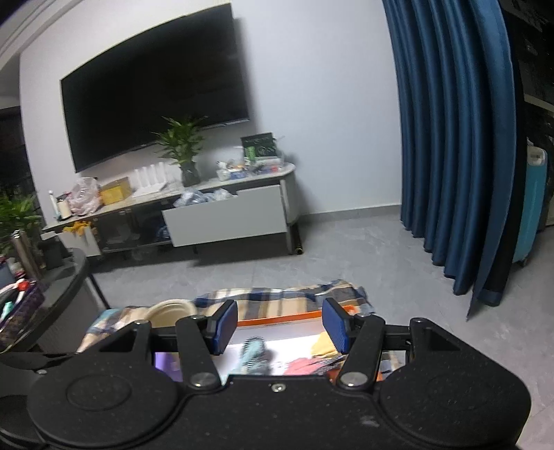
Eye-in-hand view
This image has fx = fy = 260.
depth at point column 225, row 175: 1.30m.
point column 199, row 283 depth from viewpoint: 1.31m.
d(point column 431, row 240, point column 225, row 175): 1.13m.
